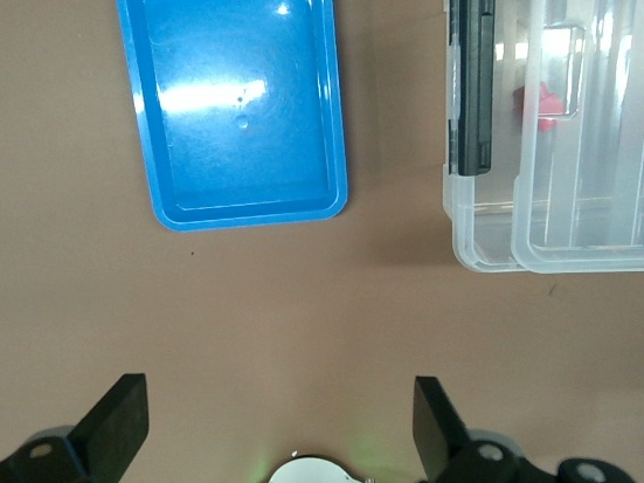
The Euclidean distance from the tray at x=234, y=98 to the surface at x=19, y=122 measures 11.9 in.
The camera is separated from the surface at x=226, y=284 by 26.1 in.
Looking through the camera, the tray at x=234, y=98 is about 23.4 in away.
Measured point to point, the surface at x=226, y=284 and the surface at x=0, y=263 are 13.4 in apart.
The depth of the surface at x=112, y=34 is 22.6 in.
